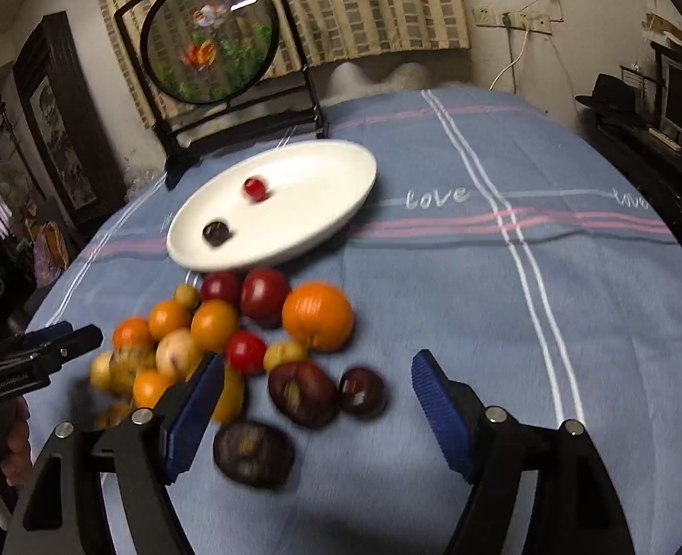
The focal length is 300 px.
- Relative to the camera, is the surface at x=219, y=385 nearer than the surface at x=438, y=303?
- Yes.
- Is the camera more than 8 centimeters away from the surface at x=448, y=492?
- Yes.
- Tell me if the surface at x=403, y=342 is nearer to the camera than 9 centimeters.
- No.
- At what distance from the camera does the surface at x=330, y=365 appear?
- 18.9 centimeters.
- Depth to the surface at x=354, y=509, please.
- 12.0 centimeters.
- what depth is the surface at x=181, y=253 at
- 28.8 centimeters.
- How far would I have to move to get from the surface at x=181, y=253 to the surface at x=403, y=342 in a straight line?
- 24.3 centimeters.
